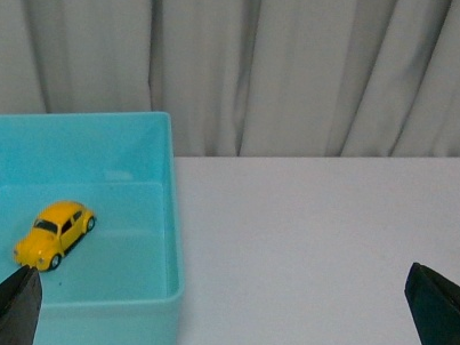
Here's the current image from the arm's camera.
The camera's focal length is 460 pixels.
sideways alignment to the toy at <63, 223>: Left 0.120 meters
